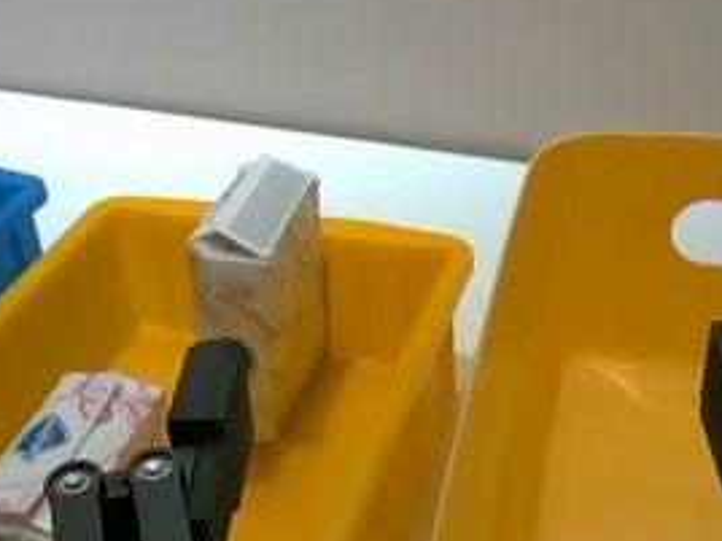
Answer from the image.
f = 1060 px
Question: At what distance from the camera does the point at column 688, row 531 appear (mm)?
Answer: 403

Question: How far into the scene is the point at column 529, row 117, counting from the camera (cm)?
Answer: 64.4

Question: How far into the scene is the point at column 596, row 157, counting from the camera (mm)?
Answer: 431

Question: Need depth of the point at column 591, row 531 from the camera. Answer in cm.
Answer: 40.9

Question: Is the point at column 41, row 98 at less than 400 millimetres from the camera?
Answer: Nope.

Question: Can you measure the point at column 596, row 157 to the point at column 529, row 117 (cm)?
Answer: 21.8

